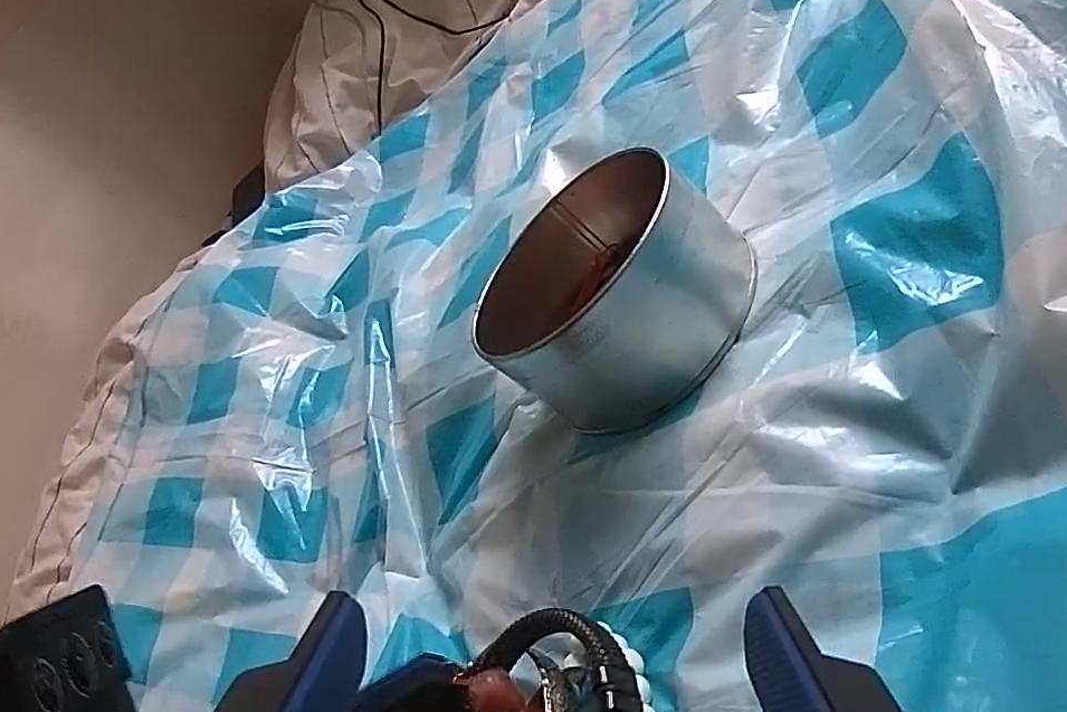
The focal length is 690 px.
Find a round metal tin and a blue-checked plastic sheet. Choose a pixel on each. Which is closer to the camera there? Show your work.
Round metal tin: pixel (620, 292), depth ≈ 20.3 cm
Blue-checked plastic sheet: pixel (1056, 376), depth ≈ 11.9 cm
Comparison: 11.9 < 20.3
Closer to the camera: blue-checked plastic sheet
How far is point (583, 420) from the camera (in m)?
0.251
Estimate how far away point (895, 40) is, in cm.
19.6
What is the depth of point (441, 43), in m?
0.755
